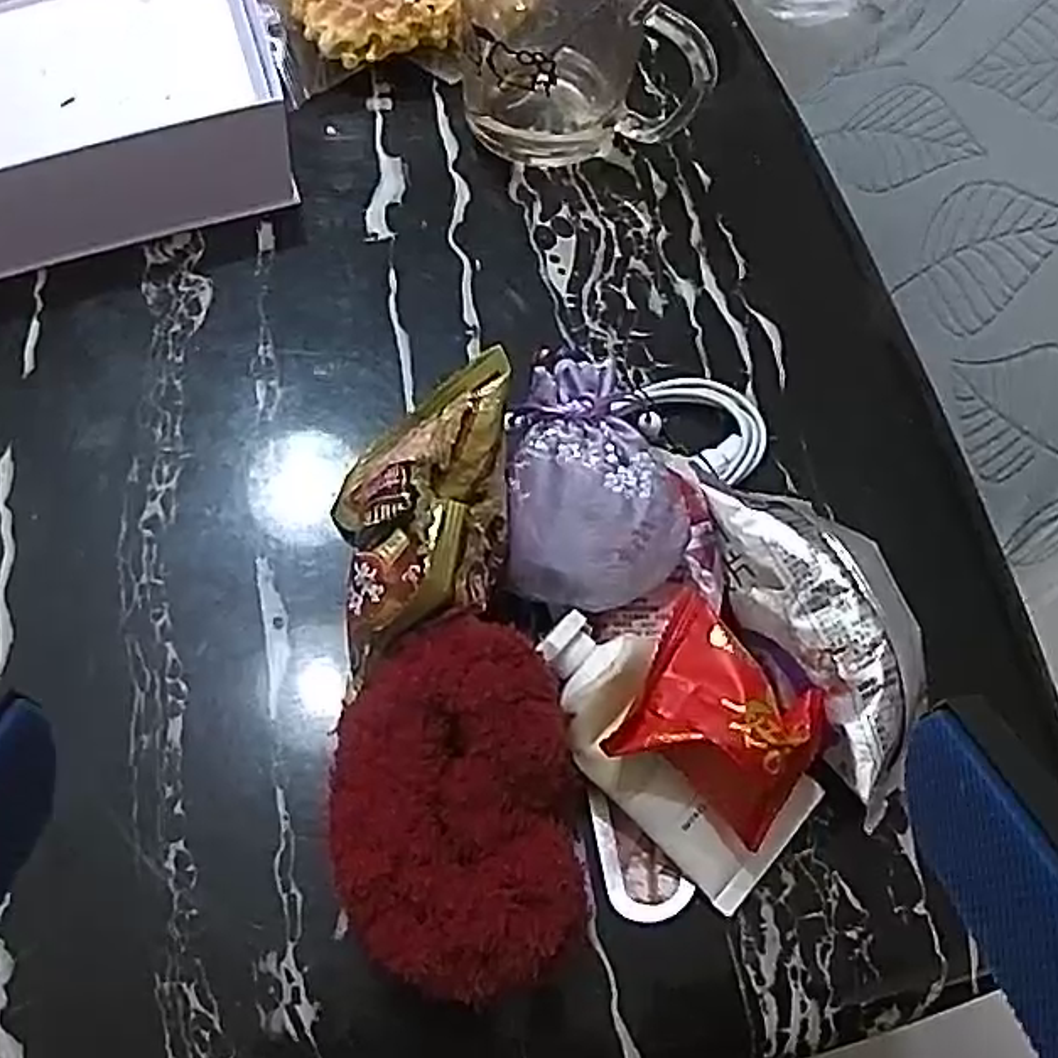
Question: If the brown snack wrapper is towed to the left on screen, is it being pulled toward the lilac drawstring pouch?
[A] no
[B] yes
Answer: A

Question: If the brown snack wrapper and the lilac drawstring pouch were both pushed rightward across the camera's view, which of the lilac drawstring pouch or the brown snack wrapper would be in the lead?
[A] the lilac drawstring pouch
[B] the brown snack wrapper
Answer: A

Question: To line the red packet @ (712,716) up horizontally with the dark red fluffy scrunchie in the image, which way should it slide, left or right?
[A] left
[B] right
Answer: A

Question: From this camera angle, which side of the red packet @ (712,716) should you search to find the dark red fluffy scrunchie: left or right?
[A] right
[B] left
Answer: B

